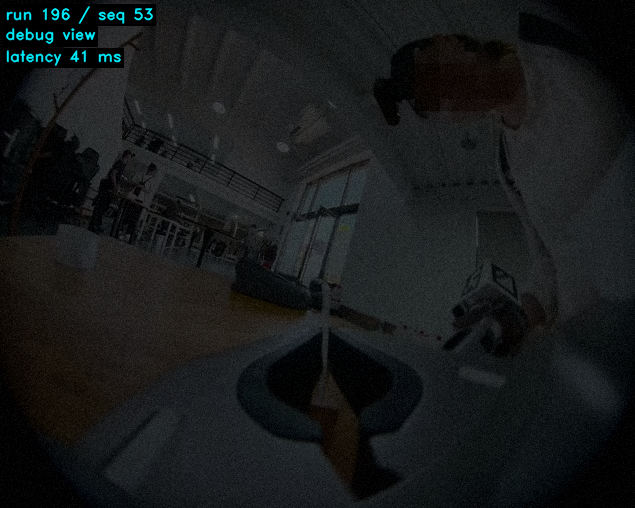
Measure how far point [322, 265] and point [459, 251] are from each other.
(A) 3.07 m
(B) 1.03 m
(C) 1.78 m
A

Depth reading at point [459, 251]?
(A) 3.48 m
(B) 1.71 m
B

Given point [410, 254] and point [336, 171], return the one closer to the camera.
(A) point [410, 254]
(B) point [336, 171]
A

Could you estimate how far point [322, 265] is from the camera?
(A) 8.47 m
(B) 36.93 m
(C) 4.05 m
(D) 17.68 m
C

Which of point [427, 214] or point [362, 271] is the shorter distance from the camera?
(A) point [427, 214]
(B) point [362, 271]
A

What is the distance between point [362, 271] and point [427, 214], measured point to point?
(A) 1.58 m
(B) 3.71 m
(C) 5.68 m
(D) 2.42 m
A

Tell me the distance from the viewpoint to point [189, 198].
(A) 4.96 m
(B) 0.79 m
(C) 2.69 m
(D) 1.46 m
A

